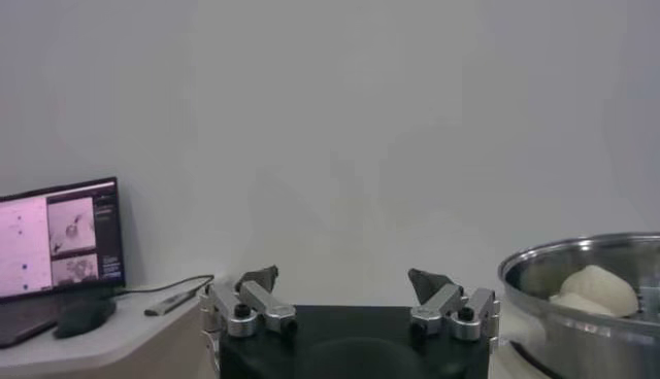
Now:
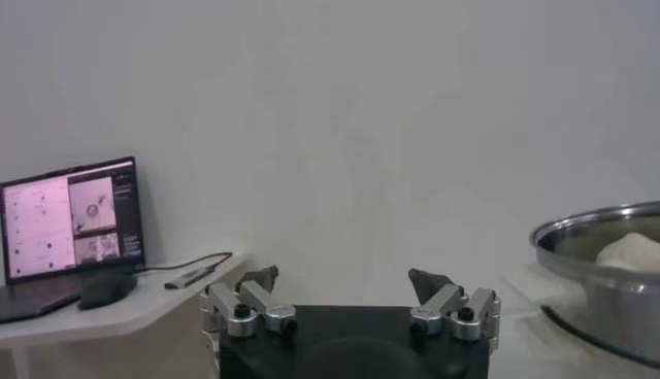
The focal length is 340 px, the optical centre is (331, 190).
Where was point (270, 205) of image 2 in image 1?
[253, 228]
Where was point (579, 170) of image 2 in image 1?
[548, 198]
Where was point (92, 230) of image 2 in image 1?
[70, 250]
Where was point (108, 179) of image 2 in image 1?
[89, 200]
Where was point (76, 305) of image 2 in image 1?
[52, 333]
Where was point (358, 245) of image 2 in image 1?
[339, 268]
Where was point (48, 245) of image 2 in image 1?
[24, 266]
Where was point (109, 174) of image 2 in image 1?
[90, 194]
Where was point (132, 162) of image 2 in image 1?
[114, 182]
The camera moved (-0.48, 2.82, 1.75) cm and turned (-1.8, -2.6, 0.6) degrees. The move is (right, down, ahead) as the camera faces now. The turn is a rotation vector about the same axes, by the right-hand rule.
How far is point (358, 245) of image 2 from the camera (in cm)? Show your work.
In image 1: (339, 268)
Lens distortion: small
Corrected for the turn = (339, 268) rotated by (1.8, 2.6, -0.6) degrees = (355, 257)
Disparity in y = 257 - 245 = 12 px
Pixels from centre = 257 - 190 = 67 px
Depth = (focal length * move down - pixels from centre * move ahead) / disparity = (340 * 2.82 - 67 * 1.75) / 12 = (958.8 - 117.25) / 12 = 841.55 / 12 = 70.1 cm
